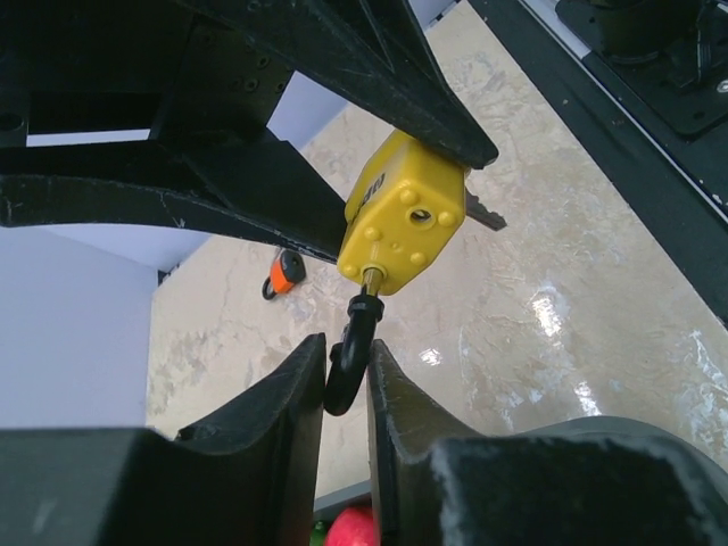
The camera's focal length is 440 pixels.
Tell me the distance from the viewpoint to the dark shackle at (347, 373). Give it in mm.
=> 122 millimetres
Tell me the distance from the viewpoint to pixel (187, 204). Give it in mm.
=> 136 millimetres
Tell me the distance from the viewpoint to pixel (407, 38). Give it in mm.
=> 131 millimetres
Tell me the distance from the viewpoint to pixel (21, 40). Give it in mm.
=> 99 millimetres
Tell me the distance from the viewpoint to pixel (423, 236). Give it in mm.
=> 129 millimetres
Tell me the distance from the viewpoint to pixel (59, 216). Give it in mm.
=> 125 millimetres
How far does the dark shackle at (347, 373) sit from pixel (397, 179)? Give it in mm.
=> 55 millimetres
